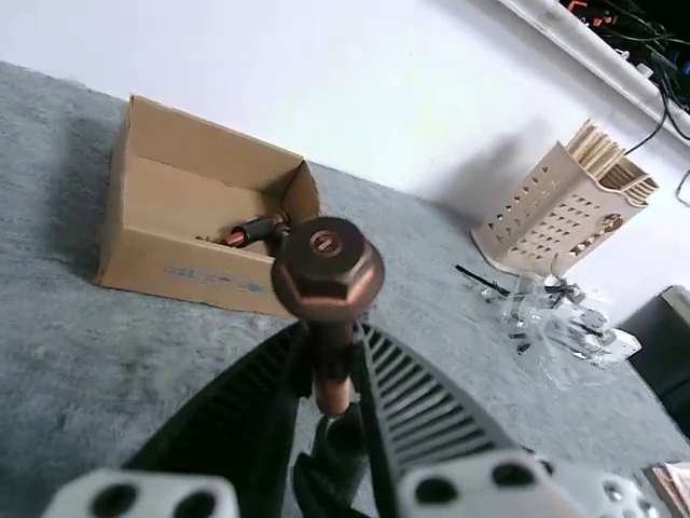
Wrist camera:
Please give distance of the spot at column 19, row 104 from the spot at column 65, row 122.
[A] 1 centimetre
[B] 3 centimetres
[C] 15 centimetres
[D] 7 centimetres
B
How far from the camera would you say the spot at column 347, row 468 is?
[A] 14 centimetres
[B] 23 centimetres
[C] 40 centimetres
A
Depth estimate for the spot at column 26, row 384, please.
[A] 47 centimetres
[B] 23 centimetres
B
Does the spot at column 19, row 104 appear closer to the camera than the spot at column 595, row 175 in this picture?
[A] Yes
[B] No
A
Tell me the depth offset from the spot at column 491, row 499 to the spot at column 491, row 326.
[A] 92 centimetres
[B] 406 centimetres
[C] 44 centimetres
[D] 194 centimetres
C
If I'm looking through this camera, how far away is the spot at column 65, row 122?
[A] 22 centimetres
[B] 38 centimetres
B
